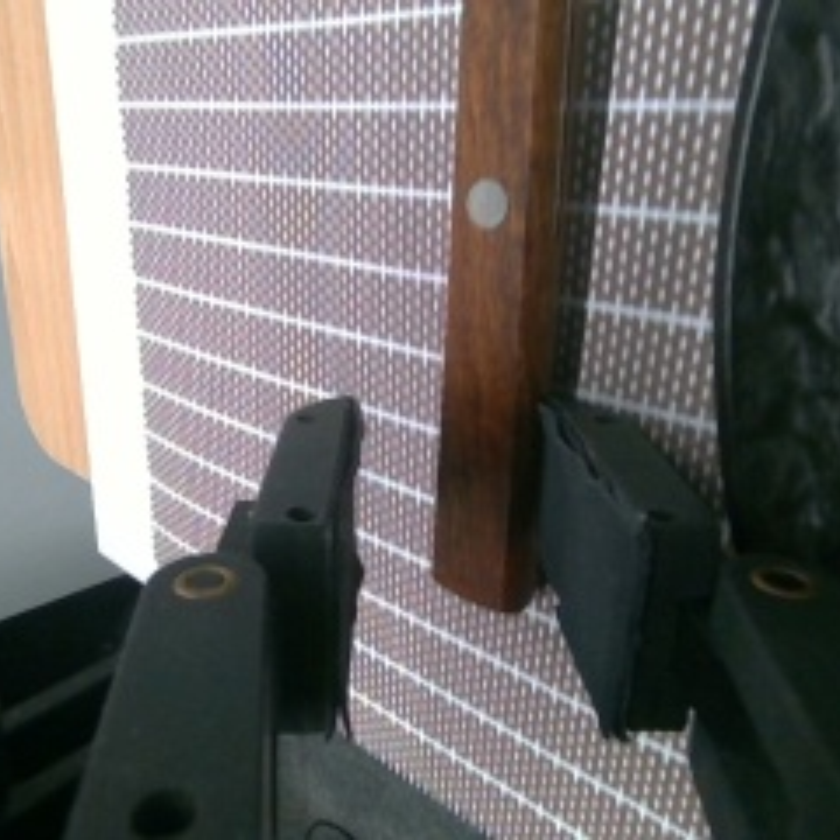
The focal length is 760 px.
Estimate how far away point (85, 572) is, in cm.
129.1
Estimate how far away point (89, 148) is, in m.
0.18
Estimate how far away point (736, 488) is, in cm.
7.3
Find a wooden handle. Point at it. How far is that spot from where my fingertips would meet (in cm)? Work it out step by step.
Where the fingertips would meet: at (440, 470), depth ≈ 11.4 cm
Wooden handle: at (512, 82), depth ≈ 9.1 cm
Forward = object depth − fingertip depth = 9.1 − 11.4 = -2.3 cm
Right of the fingertips ≈ 0.7 cm
Down from the fingertips ≈ -4.8 cm
Straight-line distance = √(forward² + right² + down²) = √((-2.3)² + 0.7² + (-4.8)²) = 5.4 cm
